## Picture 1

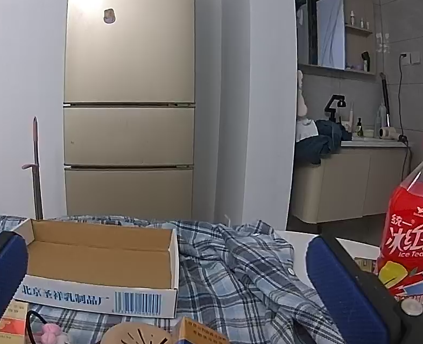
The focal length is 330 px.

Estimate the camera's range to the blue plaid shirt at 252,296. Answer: about 39 cm
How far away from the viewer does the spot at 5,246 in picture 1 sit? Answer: about 8 cm
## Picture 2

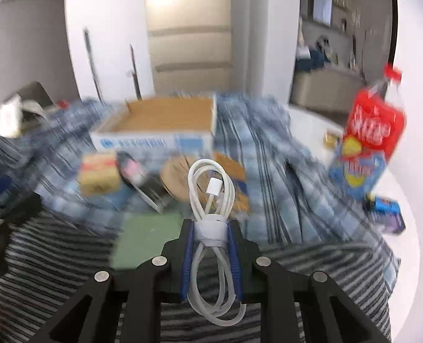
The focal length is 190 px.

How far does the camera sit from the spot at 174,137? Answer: about 30 cm
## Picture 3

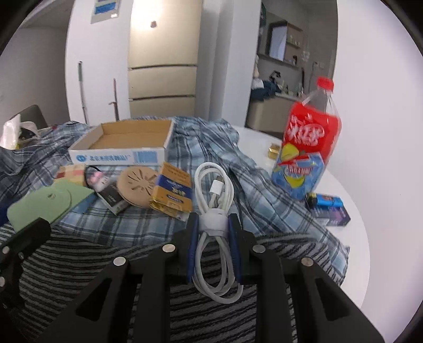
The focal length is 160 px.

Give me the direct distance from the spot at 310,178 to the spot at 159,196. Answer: about 23 cm
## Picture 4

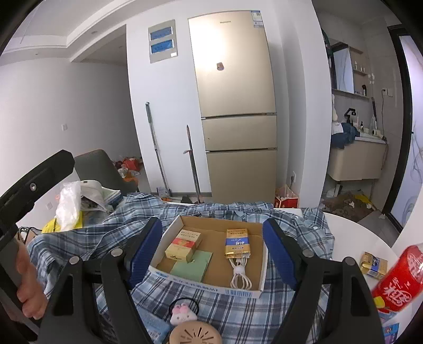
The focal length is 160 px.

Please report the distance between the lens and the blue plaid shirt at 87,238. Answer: about 34 cm
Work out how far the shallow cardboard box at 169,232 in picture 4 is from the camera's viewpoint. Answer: about 39 cm
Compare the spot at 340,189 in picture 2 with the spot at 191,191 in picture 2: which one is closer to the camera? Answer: the spot at 191,191 in picture 2
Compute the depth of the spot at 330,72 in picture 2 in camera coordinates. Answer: about 113 cm
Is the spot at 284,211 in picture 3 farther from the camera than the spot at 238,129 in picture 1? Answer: nope
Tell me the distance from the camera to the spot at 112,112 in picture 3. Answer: about 145 cm
